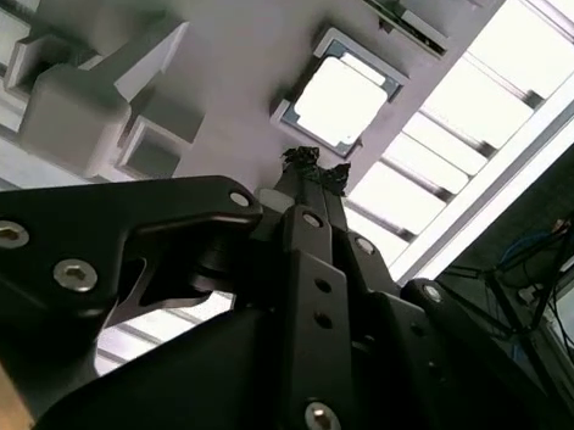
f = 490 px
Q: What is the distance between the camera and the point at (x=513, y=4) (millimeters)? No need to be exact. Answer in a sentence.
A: The camera is 272 mm from the point at (x=513, y=4).
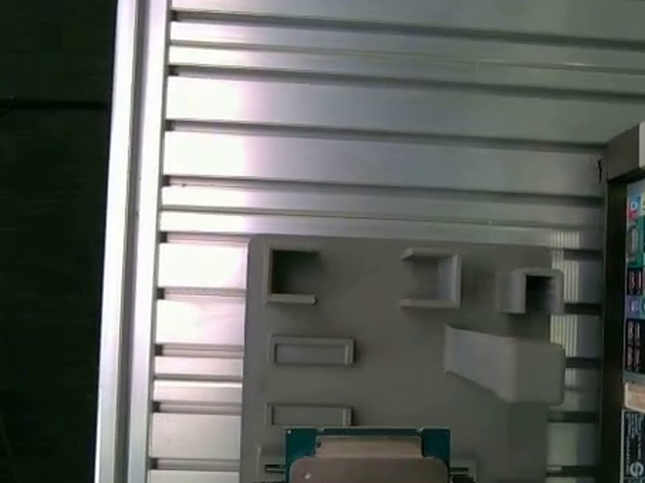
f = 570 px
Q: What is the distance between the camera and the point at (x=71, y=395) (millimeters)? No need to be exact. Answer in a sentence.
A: The camera is 1198 mm from the point at (x=71, y=395).
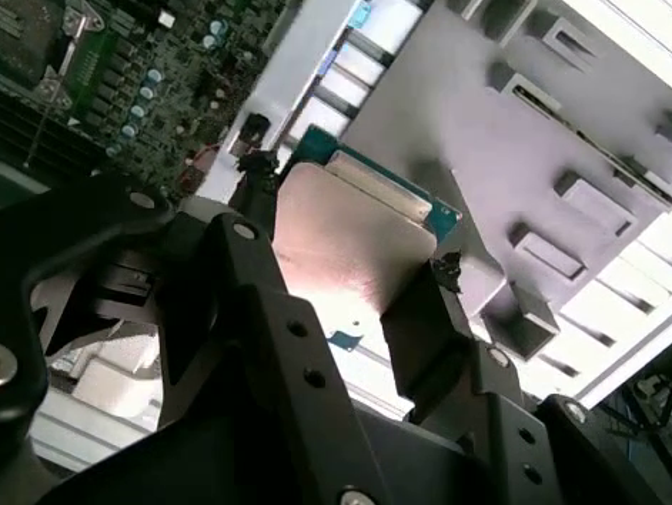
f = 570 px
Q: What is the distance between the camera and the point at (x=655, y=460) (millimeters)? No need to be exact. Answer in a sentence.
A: The camera is 1169 mm from the point at (x=655, y=460).
